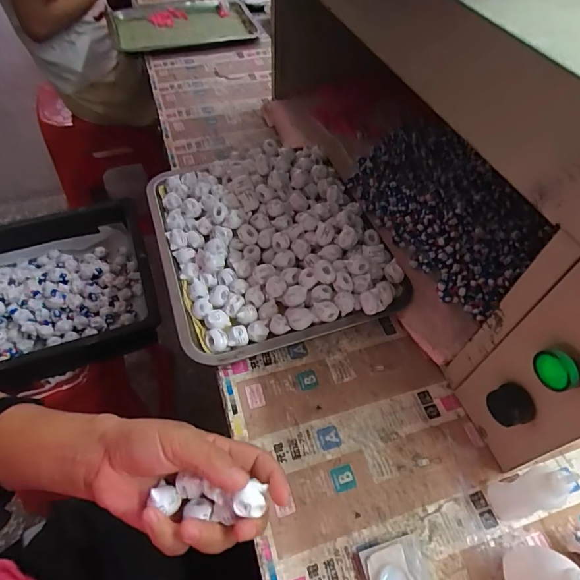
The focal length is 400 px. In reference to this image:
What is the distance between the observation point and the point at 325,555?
1.044 feet

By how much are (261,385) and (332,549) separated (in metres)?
0.15

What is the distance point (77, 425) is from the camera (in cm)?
31.3

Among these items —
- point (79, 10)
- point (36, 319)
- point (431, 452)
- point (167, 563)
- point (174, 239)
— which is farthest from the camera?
point (79, 10)

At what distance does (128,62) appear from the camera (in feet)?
4.05

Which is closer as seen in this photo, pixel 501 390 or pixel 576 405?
pixel 576 405

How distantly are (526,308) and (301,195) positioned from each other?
0.32m

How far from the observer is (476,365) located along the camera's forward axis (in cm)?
35.7

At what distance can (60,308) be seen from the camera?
723 millimetres

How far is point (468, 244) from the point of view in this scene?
47.3 cm

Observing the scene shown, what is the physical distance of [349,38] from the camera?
0.55 m

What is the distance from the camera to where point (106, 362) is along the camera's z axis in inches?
29.08

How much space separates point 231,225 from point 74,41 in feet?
3.58

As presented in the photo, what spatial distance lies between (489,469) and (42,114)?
1.54 m

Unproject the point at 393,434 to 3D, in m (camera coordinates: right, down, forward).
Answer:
(0.097, 0.134, 0.373)

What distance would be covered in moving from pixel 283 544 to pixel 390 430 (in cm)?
13.4

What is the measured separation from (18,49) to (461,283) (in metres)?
2.73

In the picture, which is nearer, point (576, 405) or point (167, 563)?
point (576, 405)

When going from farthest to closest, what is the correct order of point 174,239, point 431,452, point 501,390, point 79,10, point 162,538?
point 79,10
point 174,239
point 431,452
point 501,390
point 162,538

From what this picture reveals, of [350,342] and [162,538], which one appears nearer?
[162,538]

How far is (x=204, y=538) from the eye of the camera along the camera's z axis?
0.26 metres

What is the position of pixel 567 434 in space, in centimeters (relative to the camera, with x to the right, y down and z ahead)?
(19.2, 10.0, 27.8)

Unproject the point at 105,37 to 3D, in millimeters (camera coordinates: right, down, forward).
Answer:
(-561, -770, 1219)
